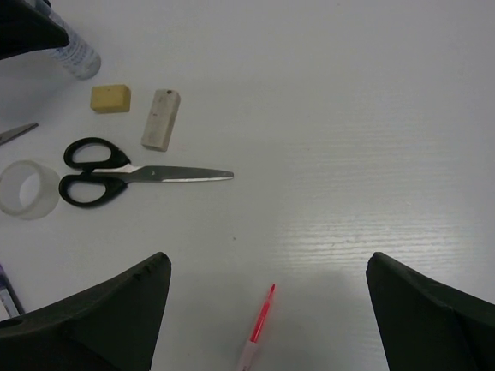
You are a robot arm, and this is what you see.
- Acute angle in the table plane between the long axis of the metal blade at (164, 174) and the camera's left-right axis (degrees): 3 degrees
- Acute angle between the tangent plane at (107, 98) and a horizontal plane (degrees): 3 degrees
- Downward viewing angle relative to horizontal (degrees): 71 degrees
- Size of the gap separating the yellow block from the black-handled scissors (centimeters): 3 centimeters
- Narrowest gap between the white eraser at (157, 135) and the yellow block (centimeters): 3 centimeters
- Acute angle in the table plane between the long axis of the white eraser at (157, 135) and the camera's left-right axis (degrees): 76 degrees
